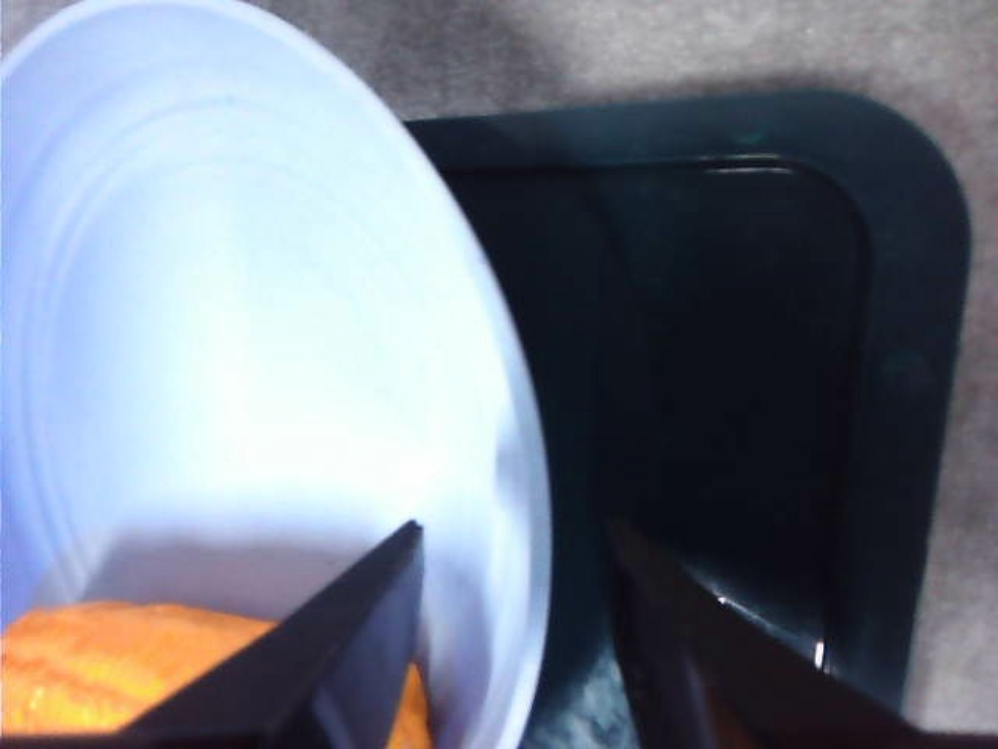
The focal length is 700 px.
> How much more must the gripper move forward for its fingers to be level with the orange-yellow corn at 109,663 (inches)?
0.5 inches.
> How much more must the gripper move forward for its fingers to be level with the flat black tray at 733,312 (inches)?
0.4 inches.
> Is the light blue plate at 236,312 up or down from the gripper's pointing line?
Up.
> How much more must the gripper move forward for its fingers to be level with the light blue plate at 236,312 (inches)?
2.5 inches.
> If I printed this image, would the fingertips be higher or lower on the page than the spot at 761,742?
Higher.
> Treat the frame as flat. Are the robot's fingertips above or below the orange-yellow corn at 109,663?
Above.
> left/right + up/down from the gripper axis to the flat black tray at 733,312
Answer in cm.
Right by 3.6 centimetres, then up by 3.9 centimetres.
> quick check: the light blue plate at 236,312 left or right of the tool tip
Left.
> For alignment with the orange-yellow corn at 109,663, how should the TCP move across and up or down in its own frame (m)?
Left by 0.085 metres, then down by 0.038 metres.
